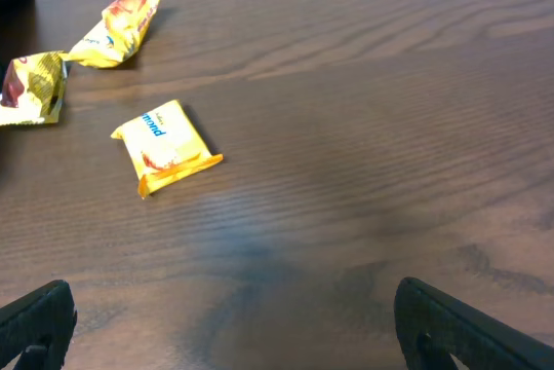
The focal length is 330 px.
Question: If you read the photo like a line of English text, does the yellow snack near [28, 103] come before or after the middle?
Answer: Before.

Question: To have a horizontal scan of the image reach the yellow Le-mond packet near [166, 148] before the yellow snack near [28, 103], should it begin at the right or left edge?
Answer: Right.

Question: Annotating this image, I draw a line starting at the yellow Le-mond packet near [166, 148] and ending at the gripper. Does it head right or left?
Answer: Right.

